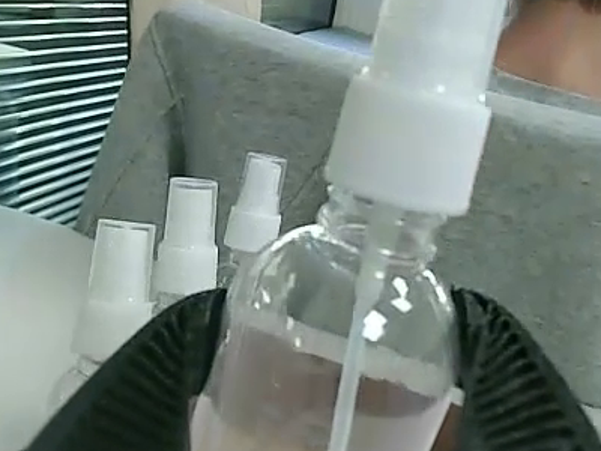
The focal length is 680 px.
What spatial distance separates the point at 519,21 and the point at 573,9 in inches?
1.60

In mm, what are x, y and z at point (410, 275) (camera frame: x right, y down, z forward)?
(19, 9, 114)

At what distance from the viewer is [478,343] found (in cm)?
11.4

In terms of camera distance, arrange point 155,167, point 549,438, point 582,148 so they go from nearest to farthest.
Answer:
1. point 549,438
2. point 582,148
3. point 155,167

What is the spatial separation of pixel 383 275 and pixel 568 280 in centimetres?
31.7

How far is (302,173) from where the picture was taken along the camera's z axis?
0.479 meters

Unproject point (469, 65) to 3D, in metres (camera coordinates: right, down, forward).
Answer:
(0.025, -0.024, 0.099)

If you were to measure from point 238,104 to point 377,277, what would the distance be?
0.395m

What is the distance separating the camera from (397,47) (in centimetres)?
10.0

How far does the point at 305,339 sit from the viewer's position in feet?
0.374

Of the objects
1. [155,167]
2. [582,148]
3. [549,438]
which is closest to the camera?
[549,438]

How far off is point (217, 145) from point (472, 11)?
424 mm

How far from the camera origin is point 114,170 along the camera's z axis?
544mm

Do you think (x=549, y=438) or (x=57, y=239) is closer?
(x=549, y=438)

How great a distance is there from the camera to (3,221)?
0.581m

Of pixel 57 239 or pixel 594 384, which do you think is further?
pixel 57 239

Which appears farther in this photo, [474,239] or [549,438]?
[474,239]

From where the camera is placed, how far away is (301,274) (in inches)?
4.57

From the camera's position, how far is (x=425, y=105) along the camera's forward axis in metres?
0.100

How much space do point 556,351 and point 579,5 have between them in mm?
262

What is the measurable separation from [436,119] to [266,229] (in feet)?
0.677

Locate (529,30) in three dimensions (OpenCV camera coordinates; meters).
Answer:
(0.178, -0.151, 0.514)

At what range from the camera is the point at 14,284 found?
50.0 centimetres
